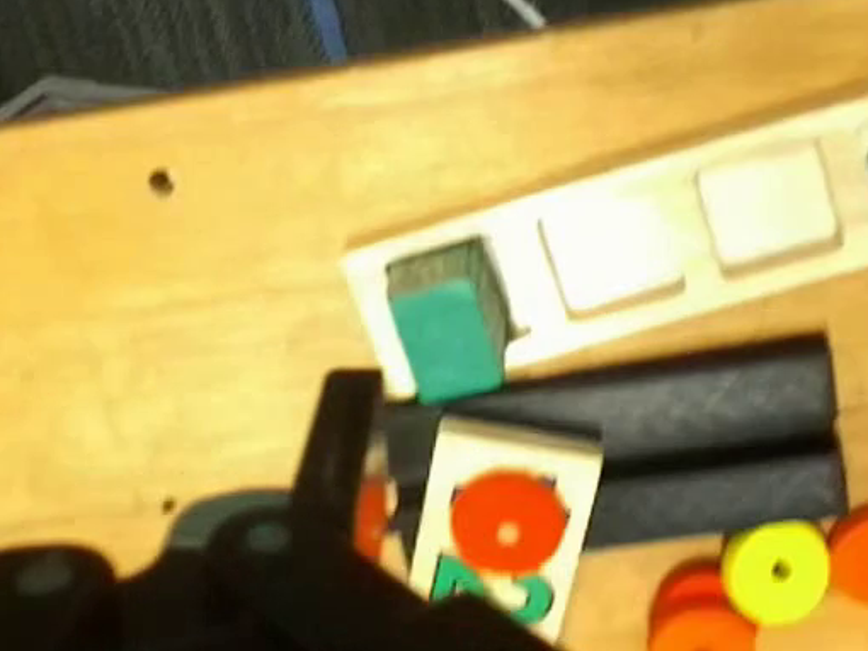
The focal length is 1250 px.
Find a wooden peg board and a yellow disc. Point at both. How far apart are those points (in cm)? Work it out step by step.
Wooden peg board: pixel (744, 215), depth ~ 38.9 cm
Yellow disc: pixel (775, 563), depth ~ 42.5 cm
Gap across the image ~ 11.9 cm
Depth gap = 42.5 - 38.9 = 3.6 cm
Straight-line distance = sqrt(gap across the image**2 + depth gap**2) = sqrt(11.9**2 + 3.6**2) = 12.4 cm
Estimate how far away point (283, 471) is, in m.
0.434
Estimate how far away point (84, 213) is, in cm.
40.5
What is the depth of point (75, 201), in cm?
40.4
